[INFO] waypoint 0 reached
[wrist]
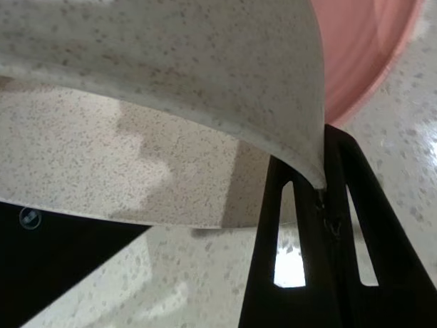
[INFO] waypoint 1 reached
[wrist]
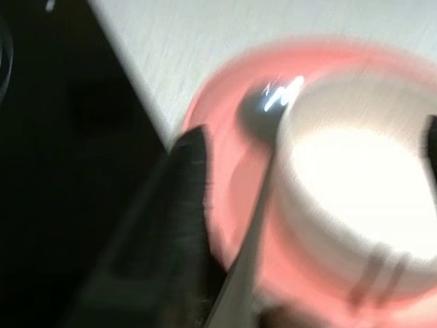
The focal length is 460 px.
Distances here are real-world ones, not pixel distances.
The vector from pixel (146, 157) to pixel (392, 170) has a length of 13.8cm.
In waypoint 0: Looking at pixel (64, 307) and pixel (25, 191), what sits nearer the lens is pixel (25, 191).
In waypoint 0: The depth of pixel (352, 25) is 21.2cm.
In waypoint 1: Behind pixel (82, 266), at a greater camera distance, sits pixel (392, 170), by 4.3cm.
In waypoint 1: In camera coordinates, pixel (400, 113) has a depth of 25.6cm.
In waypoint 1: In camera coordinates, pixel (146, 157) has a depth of 25.8cm.
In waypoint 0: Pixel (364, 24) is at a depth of 20.8cm.
